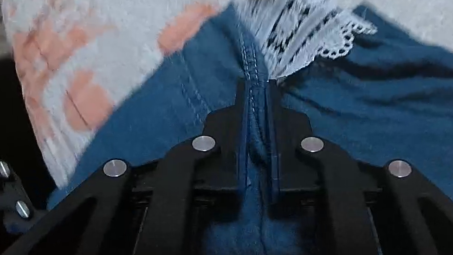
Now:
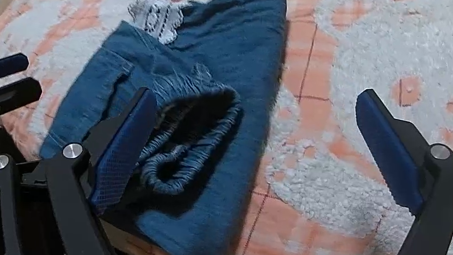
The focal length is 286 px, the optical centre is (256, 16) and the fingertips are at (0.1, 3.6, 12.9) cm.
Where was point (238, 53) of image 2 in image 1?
[443, 180]
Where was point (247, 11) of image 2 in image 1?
out of view
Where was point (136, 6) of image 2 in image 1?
out of view
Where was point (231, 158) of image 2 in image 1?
out of view
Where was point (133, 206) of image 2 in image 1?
out of view
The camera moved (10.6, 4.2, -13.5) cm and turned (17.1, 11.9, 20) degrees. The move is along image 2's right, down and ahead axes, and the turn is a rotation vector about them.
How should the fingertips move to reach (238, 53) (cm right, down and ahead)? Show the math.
Same point in image 1: (443, 180)
Lens distortion: too large to triangulate
Depth by eye ≈ 22.4 cm
Right of the camera = (x − centre x) × depth / focal length = (238 − 256) × 22.4 / 286 = -1.4 cm
Down from the camera = (y − centre y) × depth / focal length = (53 − 16) × 22.4 / 286 = 2.9 cm
Offset = (right, down, depth) − fingertips = (-1.4, 2.9, 22.4) − (0.1, 3.6, 12.9) = (-1.5, -0.7, 9.5) cm
Between the fingers? no
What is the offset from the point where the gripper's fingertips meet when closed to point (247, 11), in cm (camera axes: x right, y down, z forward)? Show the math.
Same point in image 1: out of view, so can't triangulate
Depth by eye ≈ 24.8 cm
Right of the camera = (x − centre x) × depth / focal length = (247 − 256) × 24.8 / 286 = -0.8 cm
Down from the camera = (y − centre y) × depth / focal length = (11 − 16) × 24.8 / 286 = -0.4 cm
Offset = (right, down, depth) − fingertips = (-0.8, -0.4, 24.8) − (0.1, 3.6, 12.9) = (-0.9, -4.0, 11.9) cm
Between the fingers? no
